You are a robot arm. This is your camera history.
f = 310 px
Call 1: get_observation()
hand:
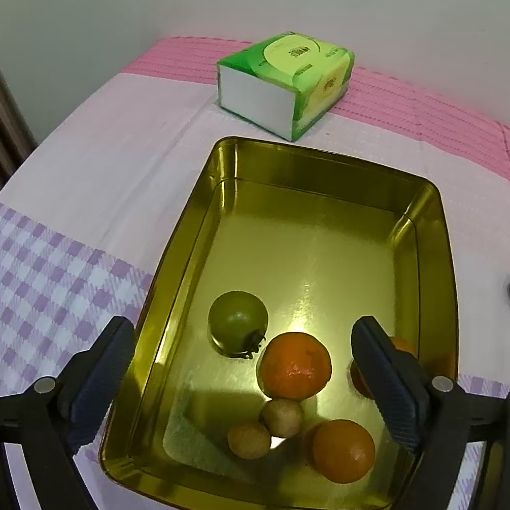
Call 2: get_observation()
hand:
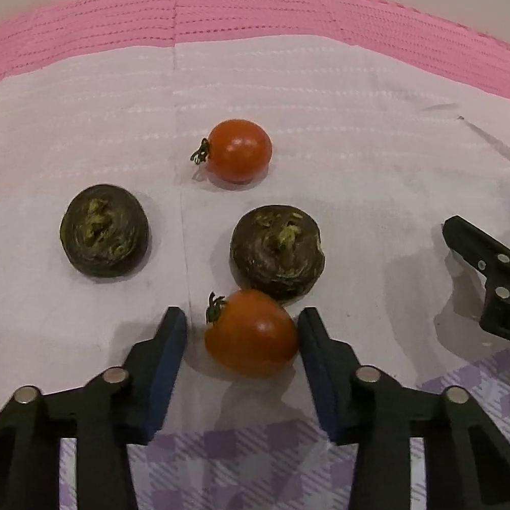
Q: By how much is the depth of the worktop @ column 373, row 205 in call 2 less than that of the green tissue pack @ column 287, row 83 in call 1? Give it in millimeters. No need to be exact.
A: 93
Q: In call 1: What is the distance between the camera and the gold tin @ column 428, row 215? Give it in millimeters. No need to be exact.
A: 213
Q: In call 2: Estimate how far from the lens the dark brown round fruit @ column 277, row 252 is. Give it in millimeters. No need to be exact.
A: 120
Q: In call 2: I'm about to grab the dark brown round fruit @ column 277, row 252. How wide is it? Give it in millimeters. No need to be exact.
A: 37
